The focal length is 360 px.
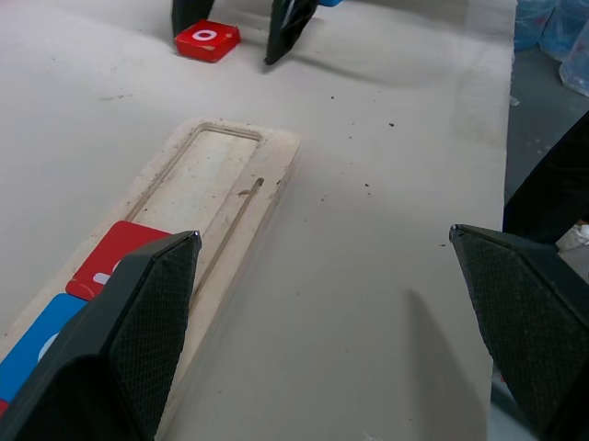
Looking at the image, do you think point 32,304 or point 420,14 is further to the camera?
point 420,14

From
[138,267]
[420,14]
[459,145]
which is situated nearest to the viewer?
[138,267]

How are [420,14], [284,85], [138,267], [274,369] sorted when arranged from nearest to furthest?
1. [138,267]
2. [274,369]
3. [284,85]
4. [420,14]

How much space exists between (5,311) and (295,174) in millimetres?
119

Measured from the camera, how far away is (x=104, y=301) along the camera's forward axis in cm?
6.4

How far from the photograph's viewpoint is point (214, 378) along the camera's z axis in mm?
108

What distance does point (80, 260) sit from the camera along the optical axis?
0.433ft

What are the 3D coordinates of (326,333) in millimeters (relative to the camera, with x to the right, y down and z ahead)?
(10, 36, 116)

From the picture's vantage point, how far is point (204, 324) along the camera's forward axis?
116 mm

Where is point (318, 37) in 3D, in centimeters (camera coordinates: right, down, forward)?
(1.5, -12.2, 23.7)

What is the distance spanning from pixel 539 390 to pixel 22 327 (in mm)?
143

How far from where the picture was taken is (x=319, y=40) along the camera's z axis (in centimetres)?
23.3

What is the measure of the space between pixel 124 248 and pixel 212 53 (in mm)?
146

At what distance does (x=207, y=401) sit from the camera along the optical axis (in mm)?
104

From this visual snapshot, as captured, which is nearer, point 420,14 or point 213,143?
point 213,143

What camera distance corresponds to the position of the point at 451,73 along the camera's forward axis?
20.5cm

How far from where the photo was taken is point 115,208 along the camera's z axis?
150 mm

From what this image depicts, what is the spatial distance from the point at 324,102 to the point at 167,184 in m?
0.091

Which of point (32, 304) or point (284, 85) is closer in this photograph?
point (32, 304)

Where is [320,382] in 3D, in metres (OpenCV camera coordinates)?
(0.007, 0.048, 0.107)

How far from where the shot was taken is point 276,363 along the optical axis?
110mm

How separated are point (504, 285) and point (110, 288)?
80 millimetres

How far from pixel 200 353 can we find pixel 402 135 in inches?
5.13
